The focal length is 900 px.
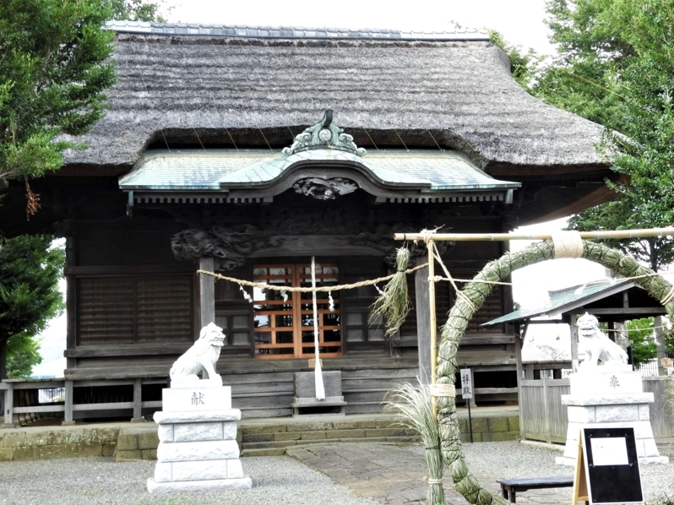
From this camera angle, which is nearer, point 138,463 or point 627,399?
point 627,399

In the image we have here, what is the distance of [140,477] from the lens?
1042cm

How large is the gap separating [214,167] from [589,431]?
28.3 feet

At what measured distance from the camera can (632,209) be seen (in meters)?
20.7

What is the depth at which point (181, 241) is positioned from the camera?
13200 millimetres

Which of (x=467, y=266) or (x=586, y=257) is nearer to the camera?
(x=586, y=257)

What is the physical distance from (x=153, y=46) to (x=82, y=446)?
769cm

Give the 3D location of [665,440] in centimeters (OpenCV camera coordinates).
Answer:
(418, 239, 1142)

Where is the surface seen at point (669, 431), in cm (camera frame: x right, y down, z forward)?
(428, 230, 1157)

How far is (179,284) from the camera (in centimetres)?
1519

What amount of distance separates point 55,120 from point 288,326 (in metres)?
5.82

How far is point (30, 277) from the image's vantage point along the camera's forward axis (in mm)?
21113

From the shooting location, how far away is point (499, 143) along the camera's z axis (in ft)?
47.3

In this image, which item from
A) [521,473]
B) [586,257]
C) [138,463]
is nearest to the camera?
[586,257]

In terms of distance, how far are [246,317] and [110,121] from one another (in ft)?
12.8

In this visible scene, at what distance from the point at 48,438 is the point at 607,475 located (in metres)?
9.09

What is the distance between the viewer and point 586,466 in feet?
19.8

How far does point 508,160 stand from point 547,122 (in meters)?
1.61

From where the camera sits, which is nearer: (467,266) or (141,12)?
(467,266)

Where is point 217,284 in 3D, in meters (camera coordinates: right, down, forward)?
(-1.99, 0.53, 14.94)

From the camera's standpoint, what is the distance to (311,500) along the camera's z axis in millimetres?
8432

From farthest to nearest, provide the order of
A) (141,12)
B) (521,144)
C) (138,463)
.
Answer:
(141,12)
(521,144)
(138,463)

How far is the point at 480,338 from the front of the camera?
50.7ft
